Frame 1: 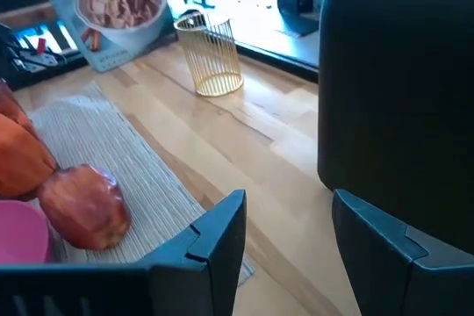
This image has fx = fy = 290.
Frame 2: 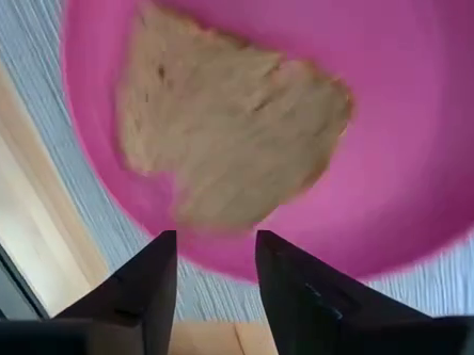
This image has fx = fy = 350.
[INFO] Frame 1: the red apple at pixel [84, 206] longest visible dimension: 7.7 cm.
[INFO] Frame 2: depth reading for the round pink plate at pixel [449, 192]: 15.1 cm.
